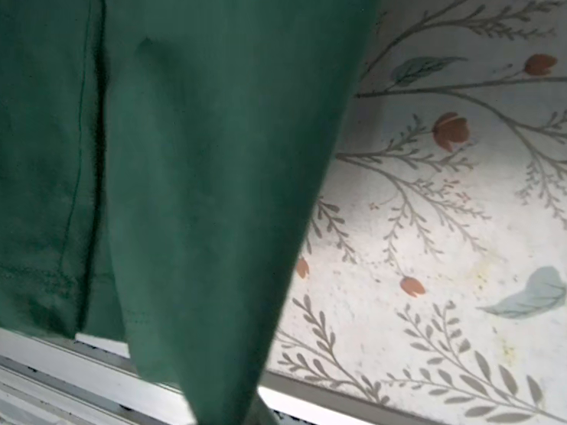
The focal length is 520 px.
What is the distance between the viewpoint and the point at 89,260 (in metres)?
0.22

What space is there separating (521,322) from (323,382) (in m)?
0.08

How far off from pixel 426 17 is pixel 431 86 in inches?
0.86

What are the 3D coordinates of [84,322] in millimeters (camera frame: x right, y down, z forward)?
(-87, 44, 220)

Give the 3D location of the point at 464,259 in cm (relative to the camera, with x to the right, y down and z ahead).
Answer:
(6.3, 1.5, 19.6)

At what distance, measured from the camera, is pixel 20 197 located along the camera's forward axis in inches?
8.37

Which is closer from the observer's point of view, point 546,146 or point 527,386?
point 546,146

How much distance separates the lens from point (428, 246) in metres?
0.20

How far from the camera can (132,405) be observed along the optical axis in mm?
288

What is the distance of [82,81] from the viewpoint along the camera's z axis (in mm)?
215

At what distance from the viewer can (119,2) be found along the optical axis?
20.6cm

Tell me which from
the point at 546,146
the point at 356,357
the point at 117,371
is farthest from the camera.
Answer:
the point at 117,371

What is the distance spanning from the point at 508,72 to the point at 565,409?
111 mm

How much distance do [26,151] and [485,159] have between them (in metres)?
0.18

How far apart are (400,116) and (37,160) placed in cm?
15.3

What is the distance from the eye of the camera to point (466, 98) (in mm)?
180

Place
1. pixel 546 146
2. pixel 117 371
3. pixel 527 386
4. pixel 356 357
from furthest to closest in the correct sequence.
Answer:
pixel 117 371 → pixel 356 357 → pixel 527 386 → pixel 546 146

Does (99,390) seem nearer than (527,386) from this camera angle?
No

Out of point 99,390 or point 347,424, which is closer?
point 347,424

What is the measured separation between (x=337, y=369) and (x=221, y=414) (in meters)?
0.14

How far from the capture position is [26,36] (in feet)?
0.71

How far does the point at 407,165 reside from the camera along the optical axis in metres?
0.19

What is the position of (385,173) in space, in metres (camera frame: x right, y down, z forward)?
(0.036, -0.014, 0.198)
